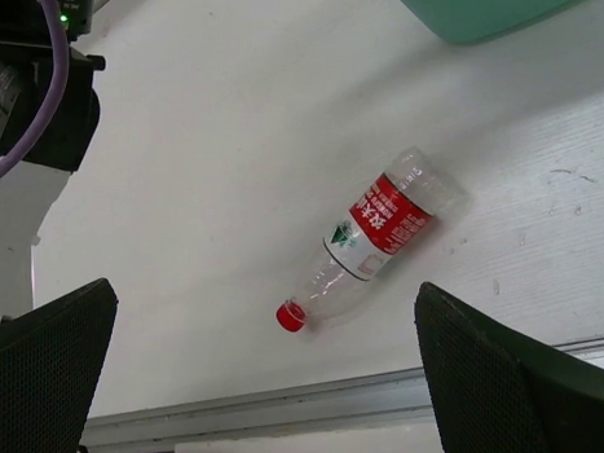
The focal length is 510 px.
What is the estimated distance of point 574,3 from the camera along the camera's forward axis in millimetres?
457

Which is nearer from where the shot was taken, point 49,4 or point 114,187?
point 49,4

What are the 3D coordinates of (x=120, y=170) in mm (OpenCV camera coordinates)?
(-290, -90, 800)

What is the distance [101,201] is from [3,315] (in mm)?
455

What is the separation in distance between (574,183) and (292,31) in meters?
0.376

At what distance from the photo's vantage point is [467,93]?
502 millimetres

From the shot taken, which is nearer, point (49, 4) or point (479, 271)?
point (49, 4)

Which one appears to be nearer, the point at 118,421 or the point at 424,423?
the point at 424,423

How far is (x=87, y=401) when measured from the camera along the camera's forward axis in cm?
12.8

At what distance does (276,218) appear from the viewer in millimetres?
613

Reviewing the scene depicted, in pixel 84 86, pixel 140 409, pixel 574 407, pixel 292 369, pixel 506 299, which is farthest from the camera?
pixel 140 409

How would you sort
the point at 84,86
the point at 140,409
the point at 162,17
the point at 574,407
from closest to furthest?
1. the point at 574,407
2. the point at 84,86
3. the point at 140,409
4. the point at 162,17

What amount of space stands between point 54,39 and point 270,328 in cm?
39.8

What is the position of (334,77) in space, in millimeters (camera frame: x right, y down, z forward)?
(37, -173, 592)

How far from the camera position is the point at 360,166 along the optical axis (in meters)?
0.557

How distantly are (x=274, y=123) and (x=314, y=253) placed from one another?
0.640 feet

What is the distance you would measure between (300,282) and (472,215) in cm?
18.6

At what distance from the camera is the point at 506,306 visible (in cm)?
45.6

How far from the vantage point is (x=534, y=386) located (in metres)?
0.078

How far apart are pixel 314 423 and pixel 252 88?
419mm

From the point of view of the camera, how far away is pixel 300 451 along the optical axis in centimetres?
54.8

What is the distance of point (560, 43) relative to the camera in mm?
460

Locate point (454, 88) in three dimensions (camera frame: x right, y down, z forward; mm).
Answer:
(152, -137, 510)
